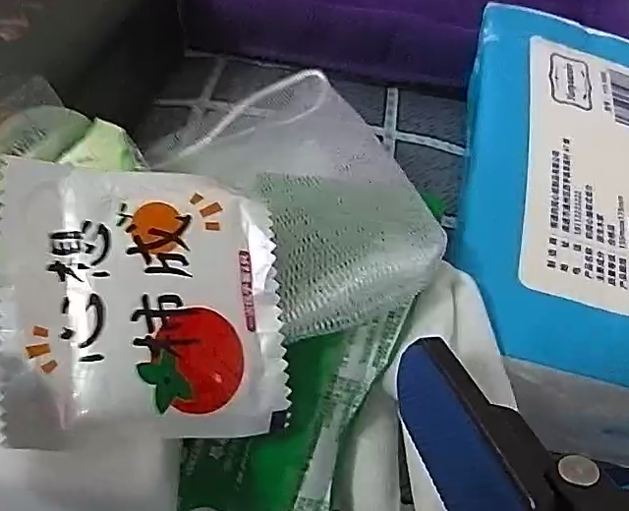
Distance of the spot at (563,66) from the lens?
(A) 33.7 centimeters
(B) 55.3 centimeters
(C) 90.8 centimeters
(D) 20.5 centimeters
D
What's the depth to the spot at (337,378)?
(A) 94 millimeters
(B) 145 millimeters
B
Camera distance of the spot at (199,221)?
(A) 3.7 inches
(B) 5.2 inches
B
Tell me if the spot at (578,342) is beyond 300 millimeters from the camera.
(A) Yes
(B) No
B
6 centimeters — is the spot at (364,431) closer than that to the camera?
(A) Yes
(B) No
B
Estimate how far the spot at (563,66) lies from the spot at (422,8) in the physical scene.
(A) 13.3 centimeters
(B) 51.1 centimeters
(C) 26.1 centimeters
A
